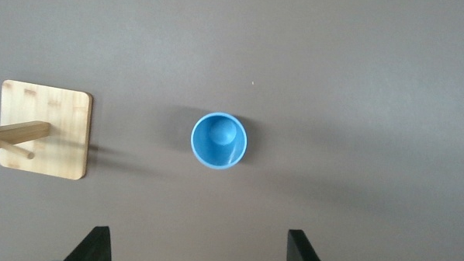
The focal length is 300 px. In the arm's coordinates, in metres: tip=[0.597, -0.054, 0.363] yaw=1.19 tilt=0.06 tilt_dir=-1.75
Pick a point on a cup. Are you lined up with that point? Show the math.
Cup: pixel (218, 140)
Spot straight below the gripper: (224, 149)
Offset right in the picture ≈ -0.011 m
Offset up in the picture ≈ 0.011 m
Picture right, in the arm's axes = (cos(yaw), sin(yaw)) = (cos(1.19), sin(1.19)) = (0.372, 0.928)
Picture up, in the arm's axes = (-sin(yaw), cos(yaw)) = (-0.928, 0.372)
Move = offset right · picture right + offset up · picture up = -0.011 · (0.372, 0.928) + 0.011 · (-0.928, 0.372) = (-0.014, -0.006) m
New position = tip + move = (0.597, -0.054) + (-0.014, -0.006) = (0.583, -0.060) m
Distance to move = √((-0.014)² + (-0.006)²) = 0.015 m
Lined up (within 0.02 m)? 0.015 < 0.02, so yes
